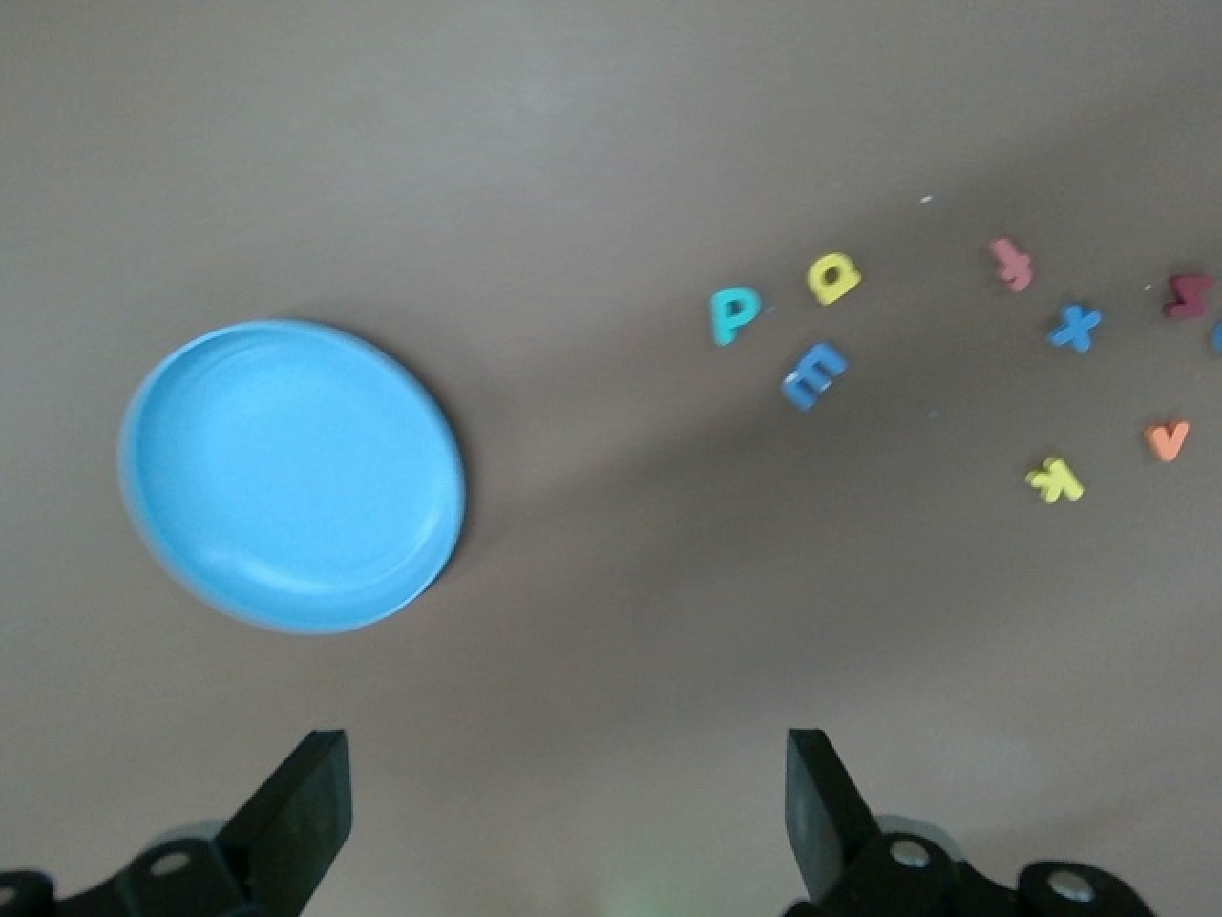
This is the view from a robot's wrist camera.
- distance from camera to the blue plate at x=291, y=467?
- Looks like 0.456 m.
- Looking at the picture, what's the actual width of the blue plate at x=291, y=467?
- Something like 0.202 m.
